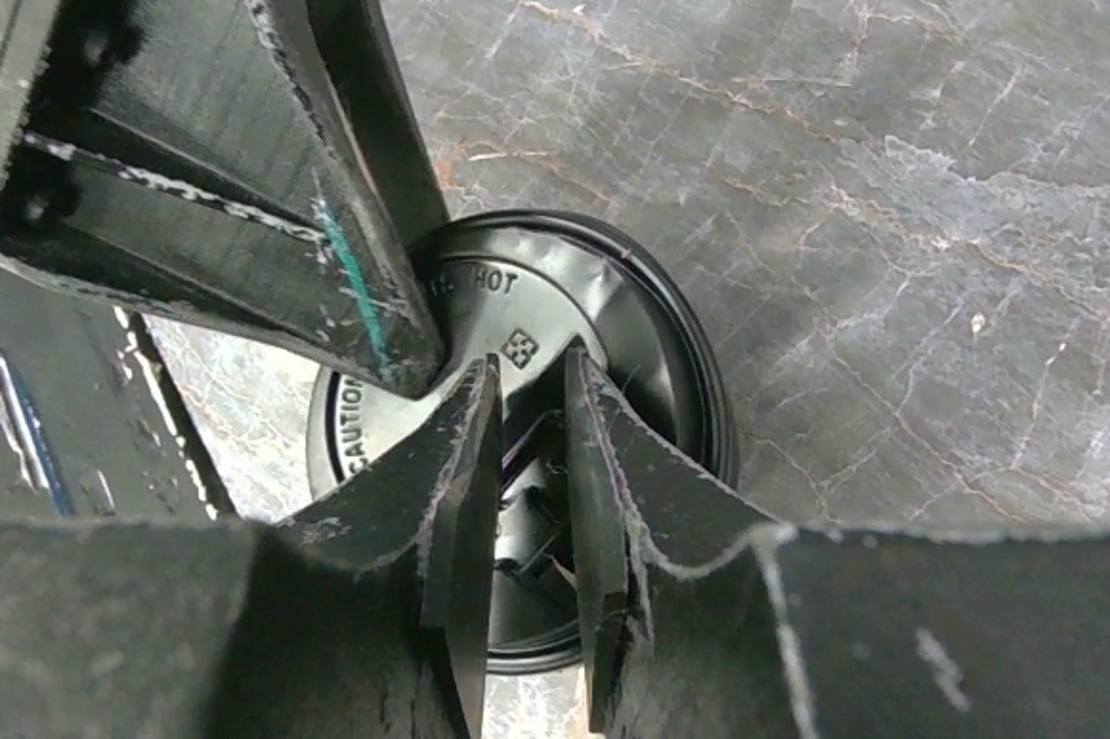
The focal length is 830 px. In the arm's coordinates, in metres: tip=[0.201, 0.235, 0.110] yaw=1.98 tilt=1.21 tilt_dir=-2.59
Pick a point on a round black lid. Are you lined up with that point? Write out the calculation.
Round black lid: at (625, 302)
Where the gripper would land if lowered straight down: (545, 381)
Gap right in the picture ≈ 0.015 m
Gap up in the picture ≈ 0.015 m
Picture right, in the arm's axes = (cos(yaw), sin(yaw)) = (cos(1.98), sin(1.98)) = (-0.398, 0.917)
Picture up, in the arm's axes = (-sin(yaw), cos(yaw)) = (-0.917, -0.398)
Move = gap right × picture right + gap up × picture up = 0.015 × (-0.398, 0.917) + 0.015 × (-0.917, -0.398) = (-0.020, 0.008) m
Target = tip + move = (0.201, 0.235) + (-0.020, 0.008) = (0.181, 0.243) m
Distance to move = √((-0.020)² + 0.008²) = 0.022 m
Lined up (within 0.02 m)? 0.022 ≥ 0.02, so no
